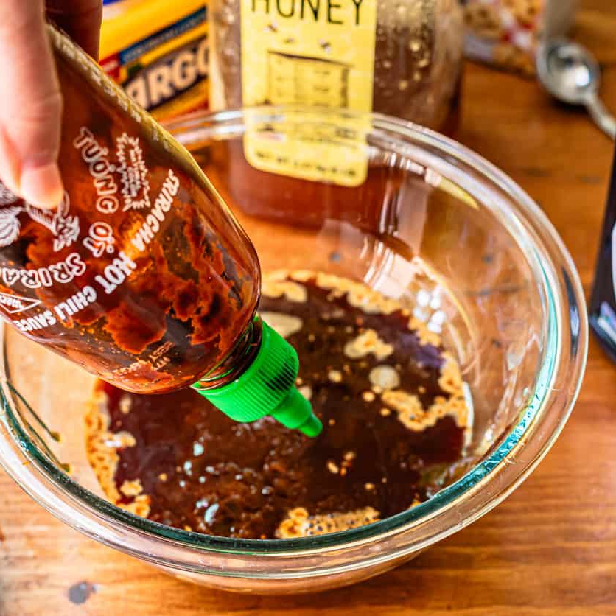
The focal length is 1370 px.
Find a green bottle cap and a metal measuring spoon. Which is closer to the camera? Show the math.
Green bottle cap: pixel (267, 389), depth ≈ 42.5 cm
Metal measuring spoon: pixel (573, 79), depth ≈ 60.3 cm
Depths: 42.5 < 60.3
Closer: green bottle cap
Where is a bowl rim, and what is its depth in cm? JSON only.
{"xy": [494, 465], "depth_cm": 41.0}
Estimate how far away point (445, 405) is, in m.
0.489
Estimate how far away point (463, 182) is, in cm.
49.9
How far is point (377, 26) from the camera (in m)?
0.492
